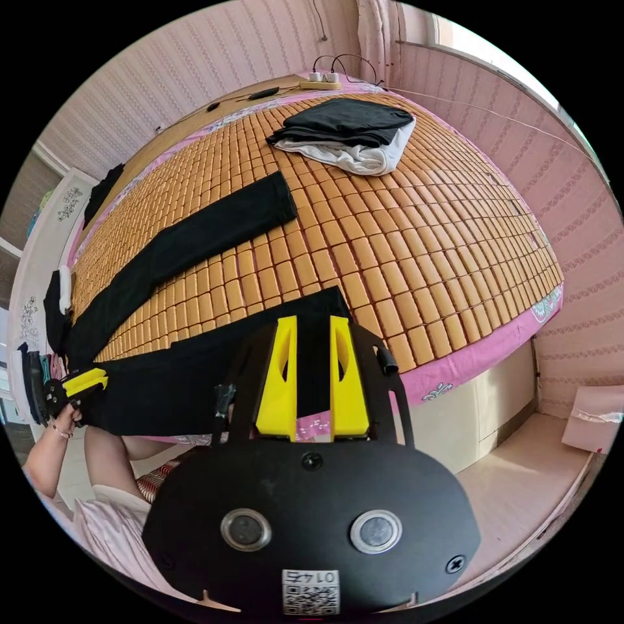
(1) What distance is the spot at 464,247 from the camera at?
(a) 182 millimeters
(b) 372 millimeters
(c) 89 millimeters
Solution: a
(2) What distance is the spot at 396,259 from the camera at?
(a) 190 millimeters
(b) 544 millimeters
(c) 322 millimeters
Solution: a
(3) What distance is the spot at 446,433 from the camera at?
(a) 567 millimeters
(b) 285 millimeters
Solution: a
